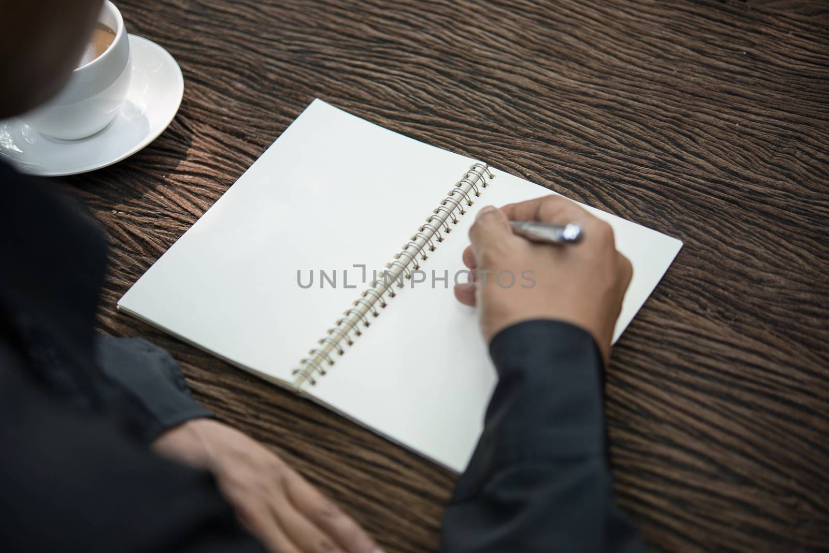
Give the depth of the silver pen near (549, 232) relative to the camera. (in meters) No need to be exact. roughly 0.56 meters
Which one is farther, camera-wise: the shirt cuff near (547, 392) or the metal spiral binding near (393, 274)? the metal spiral binding
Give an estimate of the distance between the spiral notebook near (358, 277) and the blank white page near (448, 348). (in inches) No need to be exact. roughly 3 inches
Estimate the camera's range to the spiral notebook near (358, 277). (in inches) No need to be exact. roughly 24 inches
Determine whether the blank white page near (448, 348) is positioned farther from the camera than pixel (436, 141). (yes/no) no
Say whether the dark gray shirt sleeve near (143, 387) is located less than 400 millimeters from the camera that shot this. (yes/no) no
